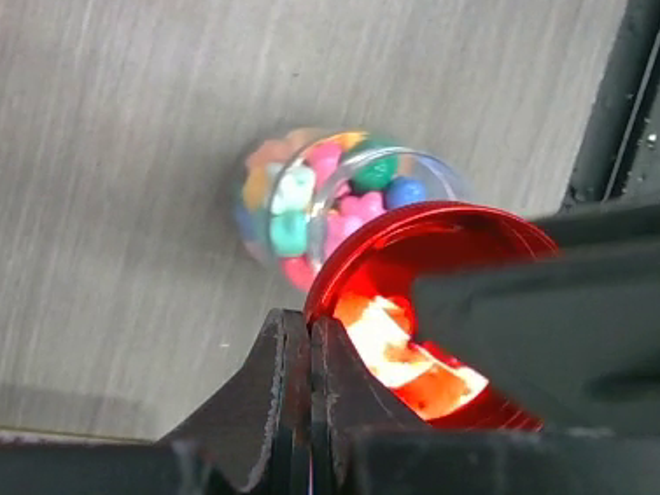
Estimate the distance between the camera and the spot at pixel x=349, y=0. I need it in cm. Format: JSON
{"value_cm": 34.8}
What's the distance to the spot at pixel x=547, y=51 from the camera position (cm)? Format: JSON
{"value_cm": 39.3}
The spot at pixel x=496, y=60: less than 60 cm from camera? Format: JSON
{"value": true}
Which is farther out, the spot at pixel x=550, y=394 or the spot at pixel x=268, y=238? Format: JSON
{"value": "spot at pixel x=268, y=238"}
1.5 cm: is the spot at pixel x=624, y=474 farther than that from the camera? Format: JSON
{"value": true}
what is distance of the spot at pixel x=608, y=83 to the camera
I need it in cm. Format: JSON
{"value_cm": 42.2}
